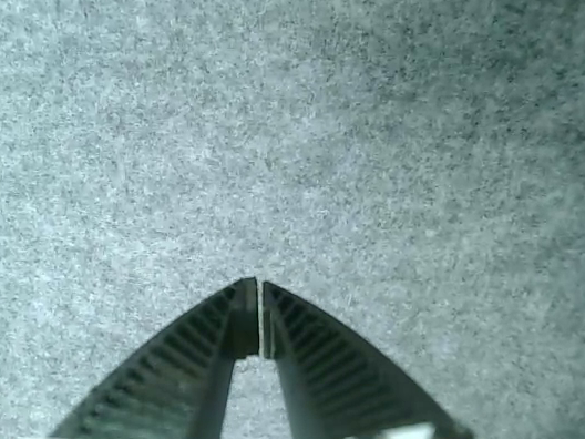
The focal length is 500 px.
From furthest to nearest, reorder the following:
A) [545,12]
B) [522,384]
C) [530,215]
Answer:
[522,384] → [530,215] → [545,12]

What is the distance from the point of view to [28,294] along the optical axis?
23.8 cm

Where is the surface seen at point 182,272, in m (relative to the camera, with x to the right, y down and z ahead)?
(-0.050, 0.024, 0.229)

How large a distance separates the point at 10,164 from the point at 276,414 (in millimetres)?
169

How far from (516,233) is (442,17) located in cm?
9.4

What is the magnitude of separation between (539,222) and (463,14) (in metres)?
0.09

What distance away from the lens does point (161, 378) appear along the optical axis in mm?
91

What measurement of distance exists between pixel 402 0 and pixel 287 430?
20.2cm

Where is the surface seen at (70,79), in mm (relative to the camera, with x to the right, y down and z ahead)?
(-92, -58, 205)

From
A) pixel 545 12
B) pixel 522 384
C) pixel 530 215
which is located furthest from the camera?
pixel 522 384

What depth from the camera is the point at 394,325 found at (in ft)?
0.75

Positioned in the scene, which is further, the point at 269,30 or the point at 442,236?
the point at 442,236

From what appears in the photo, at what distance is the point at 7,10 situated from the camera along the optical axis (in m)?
0.20

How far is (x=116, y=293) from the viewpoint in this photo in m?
0.23

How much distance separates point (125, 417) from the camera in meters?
0.08

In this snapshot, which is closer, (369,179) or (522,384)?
(369,179)

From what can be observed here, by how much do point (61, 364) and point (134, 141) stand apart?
120mm

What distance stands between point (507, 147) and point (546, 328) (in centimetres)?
8.4

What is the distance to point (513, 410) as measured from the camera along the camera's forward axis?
0.24 metres

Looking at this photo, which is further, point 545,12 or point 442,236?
point 442,236

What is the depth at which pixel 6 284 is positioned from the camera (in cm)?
23.7

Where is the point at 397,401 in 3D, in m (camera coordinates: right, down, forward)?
(0.018, 0.031, 0.086)

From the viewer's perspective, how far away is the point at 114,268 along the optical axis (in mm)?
231
